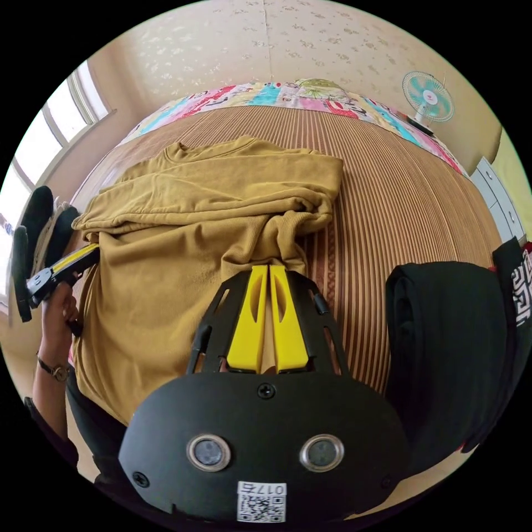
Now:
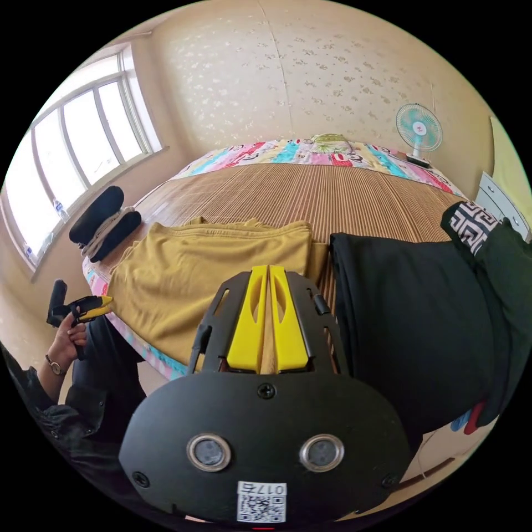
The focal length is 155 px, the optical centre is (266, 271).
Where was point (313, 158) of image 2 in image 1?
[303, 103]
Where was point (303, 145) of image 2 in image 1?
[286, 88]
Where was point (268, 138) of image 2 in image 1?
[239, 81]
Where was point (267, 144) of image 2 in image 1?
[239, 87]
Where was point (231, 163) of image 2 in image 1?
[191, 111]
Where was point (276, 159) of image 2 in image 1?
[253, 102]
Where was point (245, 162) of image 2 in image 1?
[209, 108]
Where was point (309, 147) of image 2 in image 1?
[294, 90]
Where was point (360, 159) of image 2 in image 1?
[363, 112]
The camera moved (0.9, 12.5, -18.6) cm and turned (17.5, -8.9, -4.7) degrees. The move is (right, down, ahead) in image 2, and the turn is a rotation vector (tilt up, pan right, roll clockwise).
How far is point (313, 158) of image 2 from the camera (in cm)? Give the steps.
Same point in image 1: (303, 103)
Lens distortion: too large to triangulate
Depth by eye: about 75.4 cm
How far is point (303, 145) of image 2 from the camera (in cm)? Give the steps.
Same point in image 1: (286, 88)
Lens distortion: too large to triangulate
Depth by eye: about 100.1 cm
